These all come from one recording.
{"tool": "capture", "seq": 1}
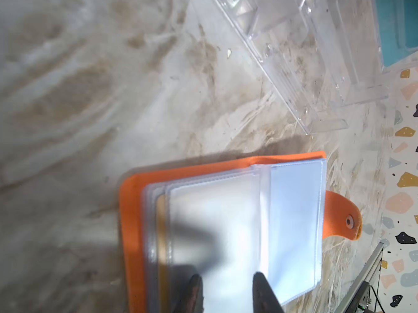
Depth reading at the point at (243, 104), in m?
0.120

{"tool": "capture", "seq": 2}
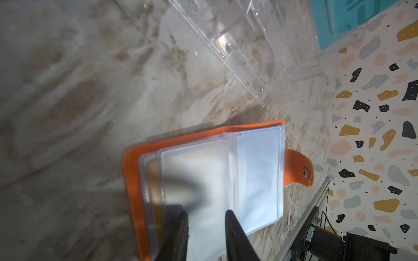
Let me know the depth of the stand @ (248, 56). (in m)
0.143

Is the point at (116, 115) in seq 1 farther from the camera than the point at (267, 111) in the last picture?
no

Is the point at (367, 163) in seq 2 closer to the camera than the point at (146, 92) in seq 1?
no

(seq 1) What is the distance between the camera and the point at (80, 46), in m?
0.071

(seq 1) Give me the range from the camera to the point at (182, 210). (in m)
0.089

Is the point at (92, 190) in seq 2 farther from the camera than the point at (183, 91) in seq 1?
no

